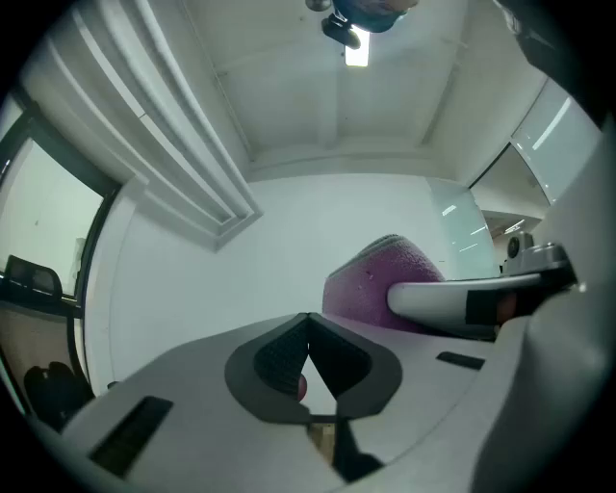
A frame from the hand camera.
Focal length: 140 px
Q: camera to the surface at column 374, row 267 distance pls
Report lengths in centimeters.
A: 12.4 cm
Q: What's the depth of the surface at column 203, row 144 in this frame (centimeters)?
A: 70.3 cm
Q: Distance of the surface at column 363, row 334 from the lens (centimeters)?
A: 7.1 cm
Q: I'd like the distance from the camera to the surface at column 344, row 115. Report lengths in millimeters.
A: 1506 mm
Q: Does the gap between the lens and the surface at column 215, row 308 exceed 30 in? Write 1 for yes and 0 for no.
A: 1
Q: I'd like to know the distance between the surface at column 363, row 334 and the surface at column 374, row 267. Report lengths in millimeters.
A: 68 mm
